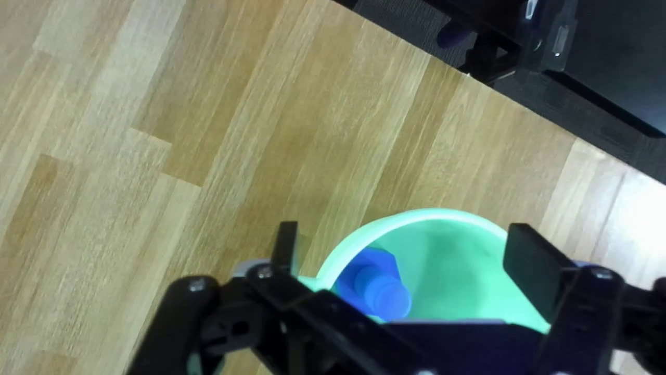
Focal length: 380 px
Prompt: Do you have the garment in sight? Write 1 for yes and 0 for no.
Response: 0

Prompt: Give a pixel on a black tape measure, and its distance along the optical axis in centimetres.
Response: The camera can't see the black tape measure from here.

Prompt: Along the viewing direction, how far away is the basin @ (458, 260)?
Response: 27.2 cm

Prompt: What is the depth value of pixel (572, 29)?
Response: 23.9 cm

